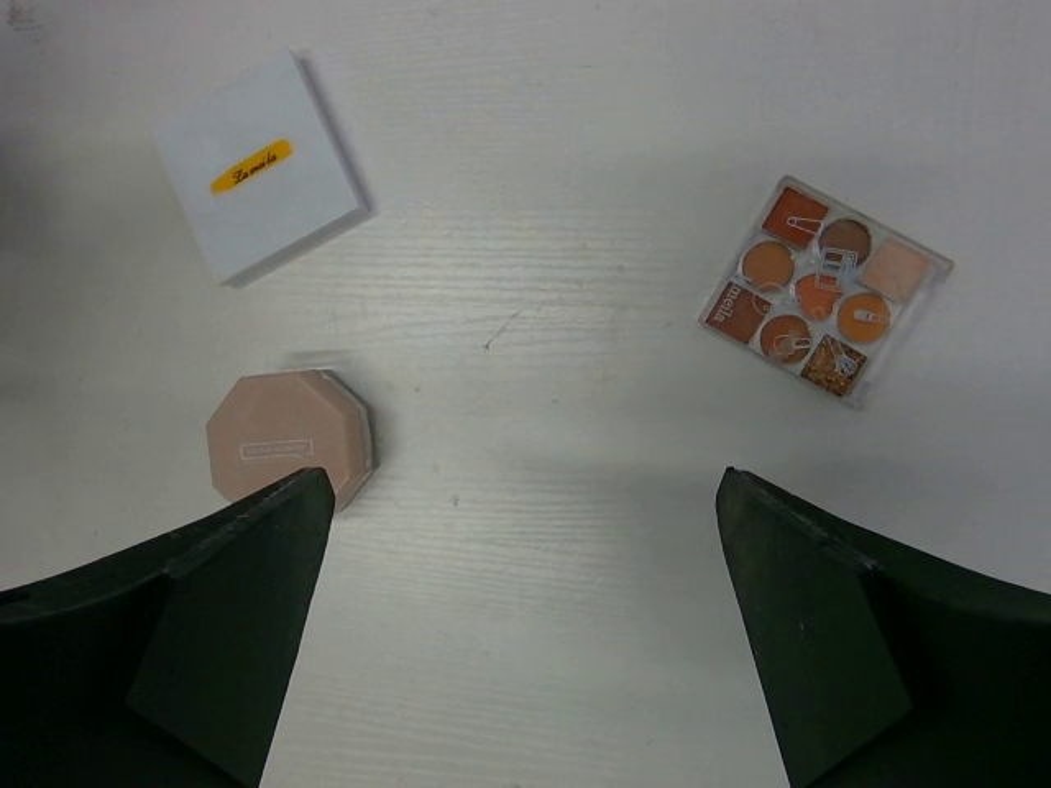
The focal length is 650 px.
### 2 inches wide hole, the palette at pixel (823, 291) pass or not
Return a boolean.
false

